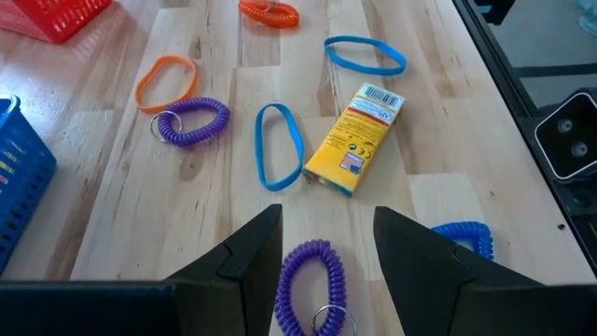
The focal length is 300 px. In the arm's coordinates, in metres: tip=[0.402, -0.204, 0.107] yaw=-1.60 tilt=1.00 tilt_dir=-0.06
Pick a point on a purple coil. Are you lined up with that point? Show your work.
Purple coil: at (312, 279)
Spot straight below the gripper: (313, 289)
Error right in the image ≈ 0.000 m
Error up in the image ≈ 0.006 m
Image right, in the arm's axes = (cos(yaw), sin(yaw)) = (cos(-1.60), sin(-1.60)) = (-0.029, -1.000)
Image up, in the arm's axes = (-sin(yaw), cos(yaw)) = (1.000, -0.029)
Move = error right · image right + error up · image up = 0.000 · (-0.029, -1.000) + 0.006 · (1.000, -0.029) = (0.006, 0.000) m
New position = tip + move = (0.402, -0.204) + (0.006, 0.000) = (0.408, -0.204) m
Length of the move = √(0.006² + 0.000²) = 0.006 m
Lined up (within 0.02 m)? 0.006 < 0.02, so yes
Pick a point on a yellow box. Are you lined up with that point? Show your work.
Yellow box: at (354, 138)
Spot straight below the gripper: (313, 289)
Error right in the image ≈ 0.030 m
Error up in the image ≈ 0.096 m
Image right, in the arm's axes = (cos(yaw), sin(yaw)) = (cos(-1.60), sin(-1.60)) = (-0.029, -1.000)
Image up, in the arm's axes = (-sin(yaw), cos(yaw)) = (1.000, -0.029)
Move = error right · image right + error up · image up = 0.030 · (-0.029, -1.000) + 0.096 · (1.000, -0.029) = (0.095, -0.033) m
New position = tip + move = (0.402, -0.204) + (0.095, -0.033) = (0.497, -0.237) m
Length of the move = √(0.095² + (-0.033)²) = 0.101 m
Lined up (within 0.02 m)? 0.101 ≥ 0.02, so no
